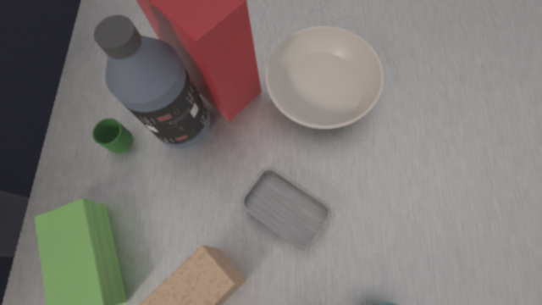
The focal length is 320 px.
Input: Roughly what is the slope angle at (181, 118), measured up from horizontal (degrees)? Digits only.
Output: 90
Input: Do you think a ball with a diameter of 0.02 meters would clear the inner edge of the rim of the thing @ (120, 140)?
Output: Yes
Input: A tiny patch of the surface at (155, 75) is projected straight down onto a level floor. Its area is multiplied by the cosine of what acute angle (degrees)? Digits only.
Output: 58
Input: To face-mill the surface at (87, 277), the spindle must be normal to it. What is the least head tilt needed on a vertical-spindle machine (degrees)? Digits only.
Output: 0
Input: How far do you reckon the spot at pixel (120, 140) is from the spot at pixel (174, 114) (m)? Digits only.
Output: 0.10
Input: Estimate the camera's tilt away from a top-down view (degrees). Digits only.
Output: 19
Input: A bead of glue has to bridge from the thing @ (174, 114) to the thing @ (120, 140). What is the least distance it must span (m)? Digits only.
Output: 0.03
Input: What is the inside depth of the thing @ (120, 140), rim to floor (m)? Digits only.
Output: 0.03
